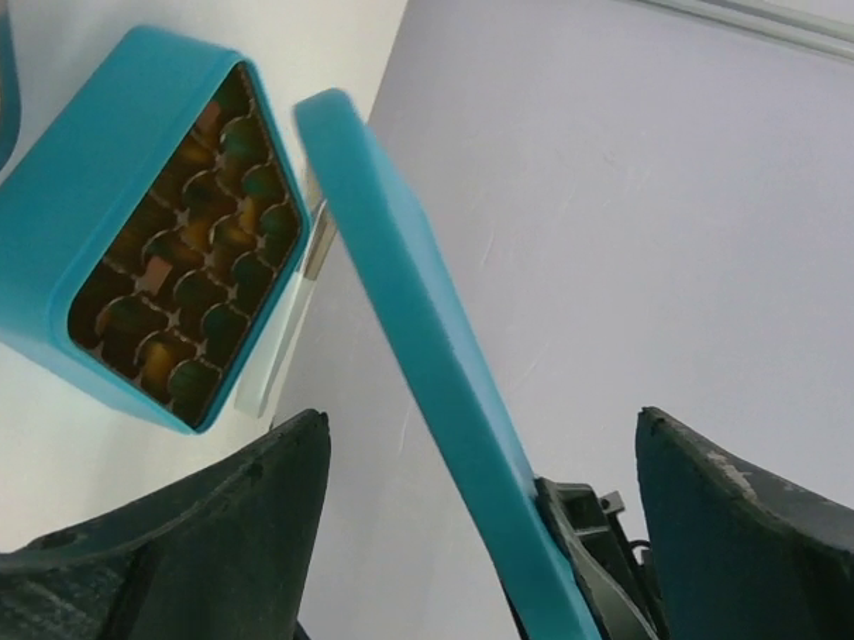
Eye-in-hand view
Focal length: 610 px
1. In gripper-forward terms, how far away is the brown wavy insert @ (176,288) from the tips? Answer in a sentence.
The approach-axis offset between the TCP and the brown wavy insert @ (176,288) is 0.172 m.
2. Suppose you drive the end effector forward by 0.3 m. Would you still come up short of the teal box @ (119,267)? Return a boolean.
False
3. Left or right of the claw is the brown wavy insert @ (176,288)? Answer in a sentence.
To line up with the brown wavy insert @ (176,288), the gripper must shift left.
